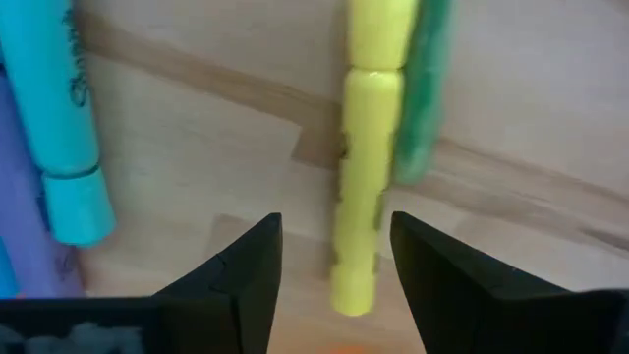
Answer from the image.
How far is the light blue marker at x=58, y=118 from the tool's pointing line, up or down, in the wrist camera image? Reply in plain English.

I'd say 3.9 cm up.

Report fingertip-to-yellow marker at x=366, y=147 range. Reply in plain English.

Close to 3.1 cm.

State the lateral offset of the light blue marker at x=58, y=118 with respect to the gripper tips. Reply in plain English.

Probably 8.2 cm left.

